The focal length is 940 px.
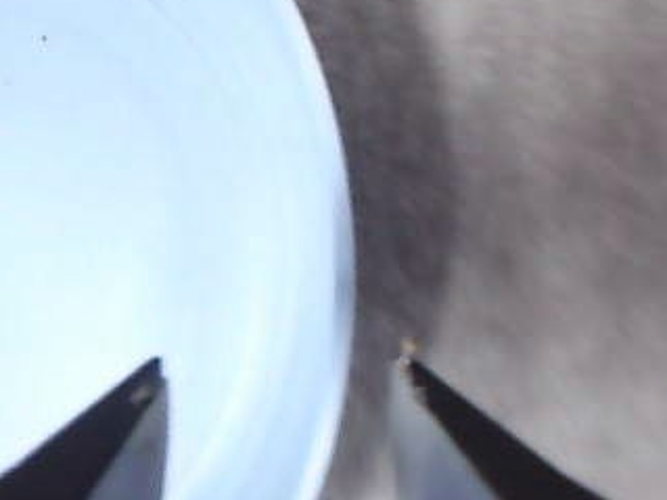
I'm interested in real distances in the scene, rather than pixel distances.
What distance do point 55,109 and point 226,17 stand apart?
0.05 meters

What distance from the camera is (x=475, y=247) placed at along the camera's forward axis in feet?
0.57

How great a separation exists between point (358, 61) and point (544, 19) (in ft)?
0.12

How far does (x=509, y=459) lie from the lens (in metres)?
0.10

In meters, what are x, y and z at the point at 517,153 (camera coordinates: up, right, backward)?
(0.017, 0.033, -0.172)

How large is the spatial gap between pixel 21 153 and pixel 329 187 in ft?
0.27

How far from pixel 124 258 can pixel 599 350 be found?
0.317 feet

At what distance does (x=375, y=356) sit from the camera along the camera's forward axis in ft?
0.59

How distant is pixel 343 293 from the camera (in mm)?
164

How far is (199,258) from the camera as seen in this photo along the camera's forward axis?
0.629 feet

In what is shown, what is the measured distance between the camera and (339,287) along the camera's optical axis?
0.546ft

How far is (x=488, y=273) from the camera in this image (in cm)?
17.3

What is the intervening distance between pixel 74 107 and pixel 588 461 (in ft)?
0.41

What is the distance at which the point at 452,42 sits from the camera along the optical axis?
0.18 metres

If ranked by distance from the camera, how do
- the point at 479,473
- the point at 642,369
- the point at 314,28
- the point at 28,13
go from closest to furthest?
the point at 479,473
the point at 642,369
the point at 314,28
the point at 28,13

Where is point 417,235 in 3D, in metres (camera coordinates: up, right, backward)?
(0.003, 0.016, -0.178)

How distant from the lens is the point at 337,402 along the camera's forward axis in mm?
160

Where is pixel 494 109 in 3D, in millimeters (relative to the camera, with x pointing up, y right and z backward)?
(26, 29, -173)

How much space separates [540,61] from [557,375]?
0.183 ft

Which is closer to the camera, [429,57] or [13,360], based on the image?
[429,57]

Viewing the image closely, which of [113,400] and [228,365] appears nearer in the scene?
[113,400]

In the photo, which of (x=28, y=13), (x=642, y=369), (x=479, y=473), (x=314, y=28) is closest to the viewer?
(x=479, y=473)

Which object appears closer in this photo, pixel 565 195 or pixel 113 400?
pixel 113 400
